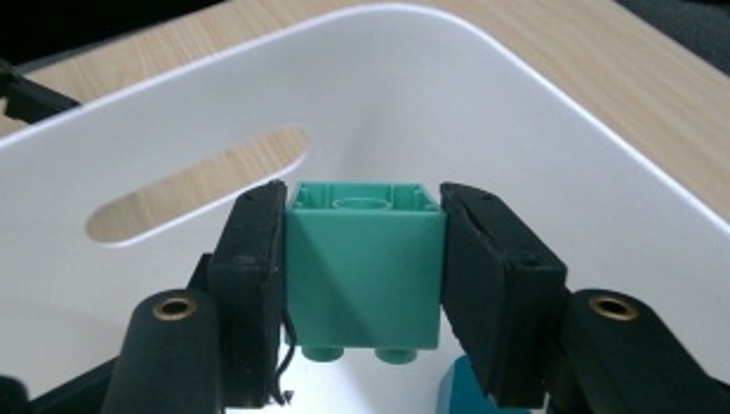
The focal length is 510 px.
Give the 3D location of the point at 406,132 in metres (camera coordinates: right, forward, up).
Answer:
(0.015, 0.194, 0.028)

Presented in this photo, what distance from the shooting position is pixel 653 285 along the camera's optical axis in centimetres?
13.9

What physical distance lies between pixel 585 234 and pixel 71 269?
0.540 feet

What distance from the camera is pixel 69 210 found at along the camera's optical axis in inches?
5.95

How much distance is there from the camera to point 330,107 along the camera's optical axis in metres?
0.181

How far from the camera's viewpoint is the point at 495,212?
3.58 inches

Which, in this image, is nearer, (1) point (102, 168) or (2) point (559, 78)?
(1) point (102, 168)

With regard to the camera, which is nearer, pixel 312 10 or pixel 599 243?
pixel 599 243

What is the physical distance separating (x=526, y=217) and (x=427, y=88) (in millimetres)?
54

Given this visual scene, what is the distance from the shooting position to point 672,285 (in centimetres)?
13.4

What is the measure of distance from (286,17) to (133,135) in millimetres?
274

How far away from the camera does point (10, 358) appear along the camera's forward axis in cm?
15.8

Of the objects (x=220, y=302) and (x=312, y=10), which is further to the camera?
(x=312, y=10)

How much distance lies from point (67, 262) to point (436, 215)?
0.438ft

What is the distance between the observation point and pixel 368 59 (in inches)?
6.72

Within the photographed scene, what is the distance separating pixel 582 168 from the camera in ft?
0.462

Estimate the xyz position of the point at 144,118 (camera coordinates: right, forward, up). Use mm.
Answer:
(-64, 143, 26)

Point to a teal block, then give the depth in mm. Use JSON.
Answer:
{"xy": [363, 266], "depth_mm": 99}
